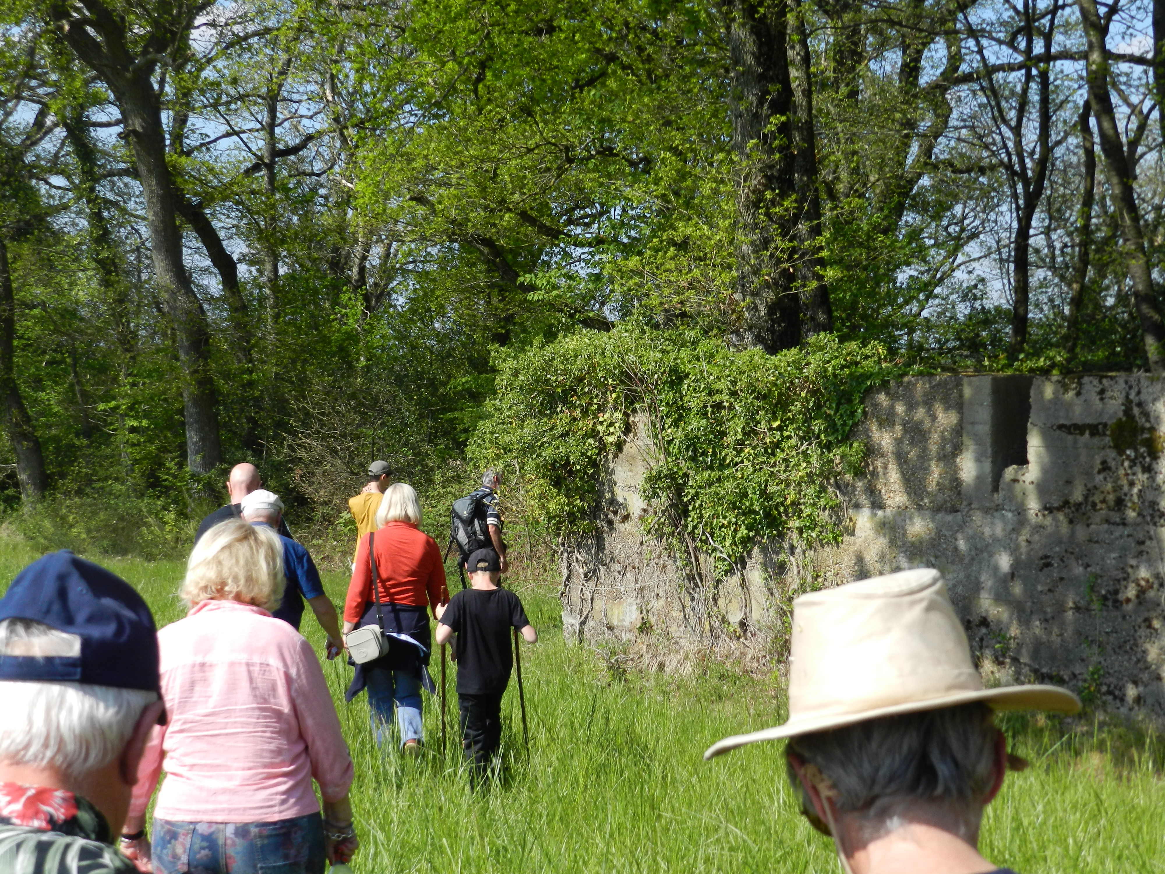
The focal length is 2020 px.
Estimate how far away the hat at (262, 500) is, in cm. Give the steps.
Edges: (240, 503), (281, 501)
Actual size ≈ 19.9 cm
Size in pixels = √((281 − 240)² + (503 − 501)²) = 41 px
Distance from the camera = focal length × actual size / size in pixels = 2020 × 19.9 / 41 = 980.4 cm
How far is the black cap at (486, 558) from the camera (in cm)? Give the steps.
Edges: (466, 560), (501, 560)
Actual size ≈ 18.0 cm
Size in pixels = 501 − 466 = 35 px
Distance from the camera = focal length × actual size / size in pixels = 2020 × 18.0 / 35 = 1038.9 cm
